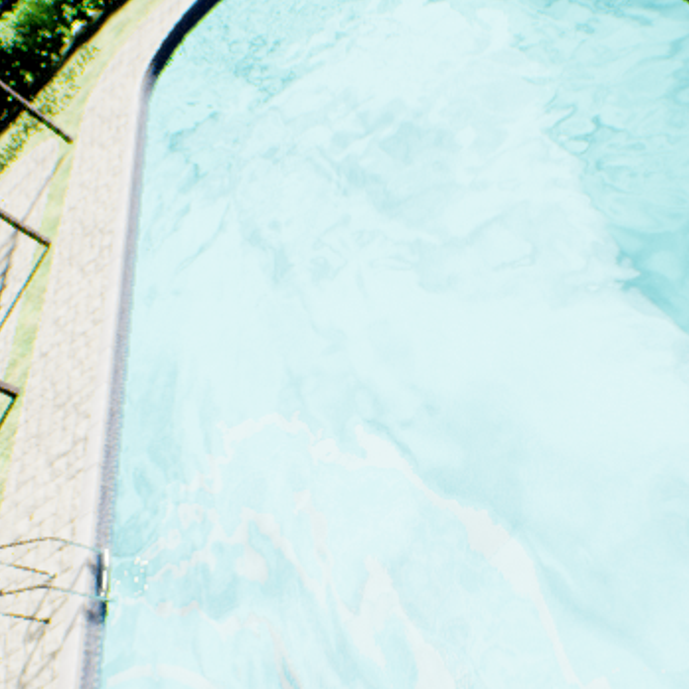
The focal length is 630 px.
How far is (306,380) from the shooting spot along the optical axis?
11.7 m

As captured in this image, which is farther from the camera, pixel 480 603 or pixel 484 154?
pixel 484 154

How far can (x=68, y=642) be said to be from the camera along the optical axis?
8.14 m

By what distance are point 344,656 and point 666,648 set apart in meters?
3.50

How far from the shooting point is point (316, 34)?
20.0 meters

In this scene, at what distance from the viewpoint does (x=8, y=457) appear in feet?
40.4

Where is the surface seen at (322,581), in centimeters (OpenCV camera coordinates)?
(-26, 296, 766)

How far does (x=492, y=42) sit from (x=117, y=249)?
883 cm

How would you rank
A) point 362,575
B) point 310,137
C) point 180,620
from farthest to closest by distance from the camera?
point 310,137 > point 180,620 > point 362,575

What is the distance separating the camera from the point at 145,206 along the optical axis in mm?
15510

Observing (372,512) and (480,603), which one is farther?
(372,512)

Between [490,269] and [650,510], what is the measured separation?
496cm

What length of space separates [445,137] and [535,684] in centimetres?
1058

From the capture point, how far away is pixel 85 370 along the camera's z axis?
39.4ft

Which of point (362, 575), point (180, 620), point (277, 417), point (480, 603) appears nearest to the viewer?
point (480, 603)

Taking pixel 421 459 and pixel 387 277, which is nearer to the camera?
pixel 421 459

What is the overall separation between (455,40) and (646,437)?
38.3 ft

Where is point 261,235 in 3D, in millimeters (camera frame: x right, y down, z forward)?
(-1862, -2493, 16369)

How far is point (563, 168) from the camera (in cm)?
1022

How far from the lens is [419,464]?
874 centimetres

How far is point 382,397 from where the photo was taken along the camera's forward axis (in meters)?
10.1

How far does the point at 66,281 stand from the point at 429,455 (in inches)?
385

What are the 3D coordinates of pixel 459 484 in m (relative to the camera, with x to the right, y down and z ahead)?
(1.52, 1.87, 8.07)
